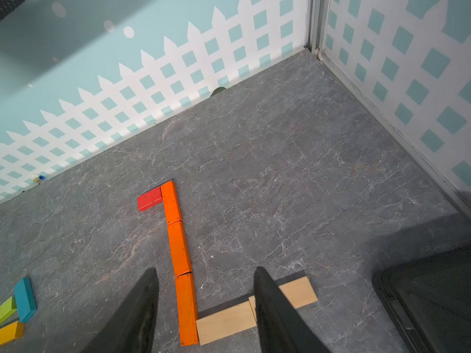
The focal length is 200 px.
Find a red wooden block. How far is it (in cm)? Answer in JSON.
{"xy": [149, 199], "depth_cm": 44.6}
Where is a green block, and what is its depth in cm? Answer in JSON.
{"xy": [6, 310], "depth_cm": 45.4}
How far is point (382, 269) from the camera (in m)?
0.270
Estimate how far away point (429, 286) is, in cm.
20.5
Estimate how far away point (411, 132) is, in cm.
34.2
